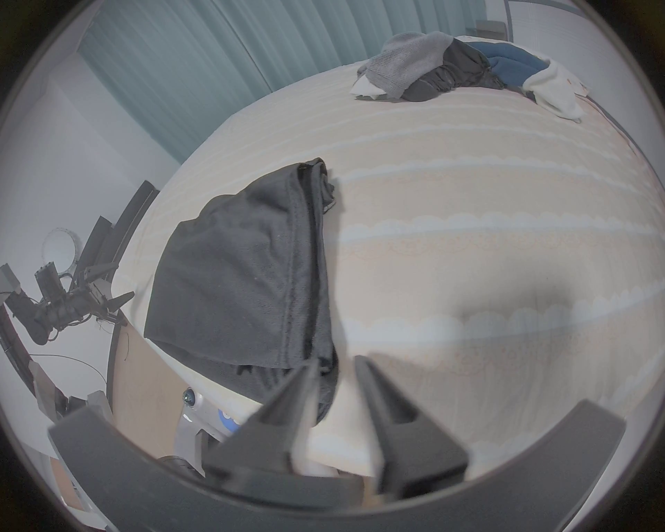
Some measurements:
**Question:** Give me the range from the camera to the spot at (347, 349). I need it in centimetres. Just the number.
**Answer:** 10.4

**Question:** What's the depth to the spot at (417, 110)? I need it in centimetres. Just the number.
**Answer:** 19.7

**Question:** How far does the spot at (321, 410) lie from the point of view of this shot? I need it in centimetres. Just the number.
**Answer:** 9.3

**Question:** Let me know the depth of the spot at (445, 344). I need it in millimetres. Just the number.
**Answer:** 85

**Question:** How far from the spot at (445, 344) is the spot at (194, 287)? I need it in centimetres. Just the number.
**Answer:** 27.2

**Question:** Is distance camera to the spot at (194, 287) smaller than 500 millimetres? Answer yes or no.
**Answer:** Yes.

